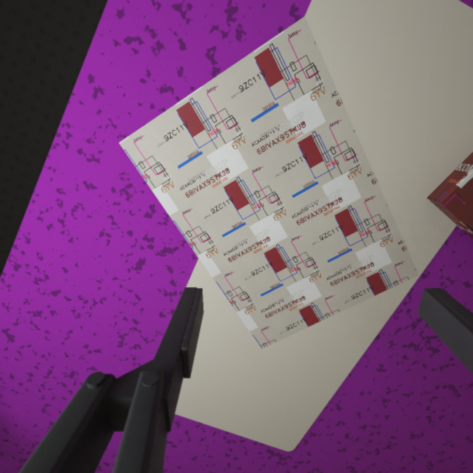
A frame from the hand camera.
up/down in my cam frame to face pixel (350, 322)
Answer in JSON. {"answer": "down"}
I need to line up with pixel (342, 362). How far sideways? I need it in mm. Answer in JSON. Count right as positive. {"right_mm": 102}
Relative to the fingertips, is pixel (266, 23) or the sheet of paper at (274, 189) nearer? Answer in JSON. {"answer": "sheet of paper"}
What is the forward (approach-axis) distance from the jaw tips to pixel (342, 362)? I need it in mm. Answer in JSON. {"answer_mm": 197}
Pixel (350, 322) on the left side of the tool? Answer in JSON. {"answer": false}
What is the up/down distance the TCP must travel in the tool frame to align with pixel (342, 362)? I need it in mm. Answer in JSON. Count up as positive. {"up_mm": -222}
